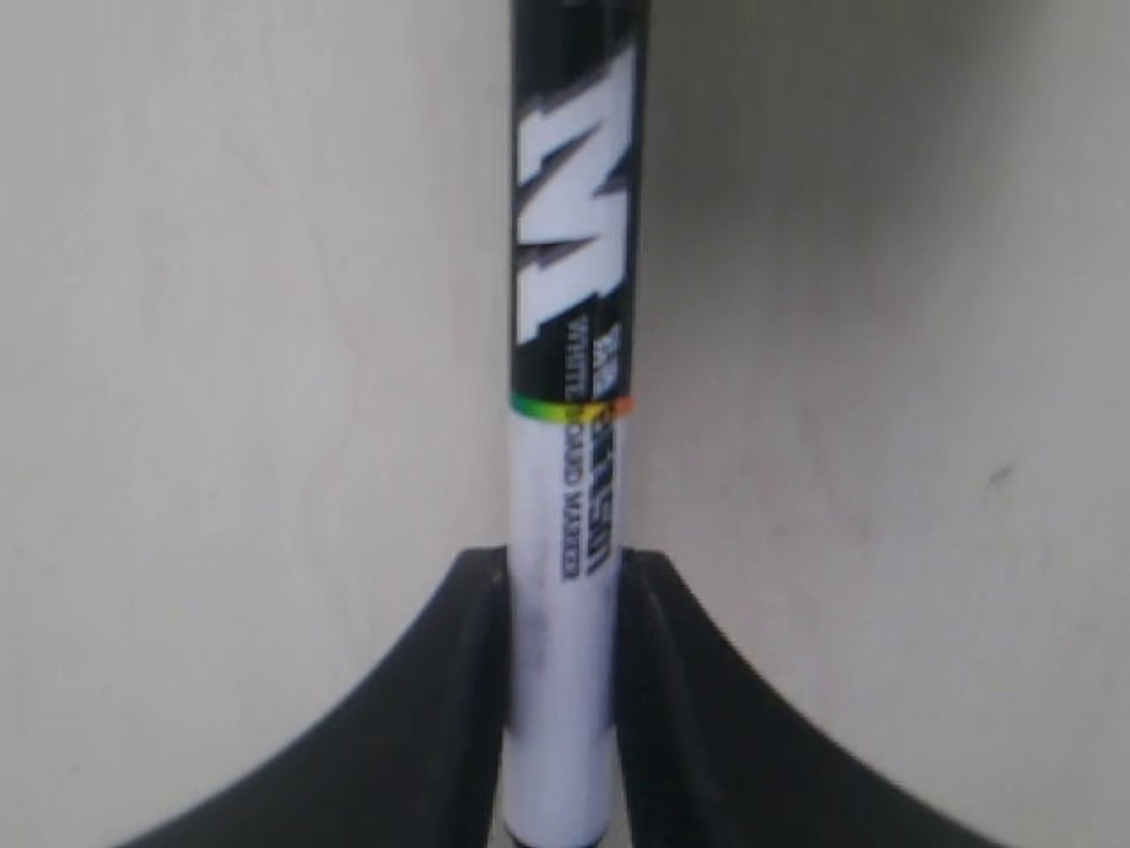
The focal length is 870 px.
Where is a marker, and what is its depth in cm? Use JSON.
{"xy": [578, 48], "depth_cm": 8.2}
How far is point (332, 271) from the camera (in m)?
0.12
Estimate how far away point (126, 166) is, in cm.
12.4
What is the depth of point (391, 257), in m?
0.12
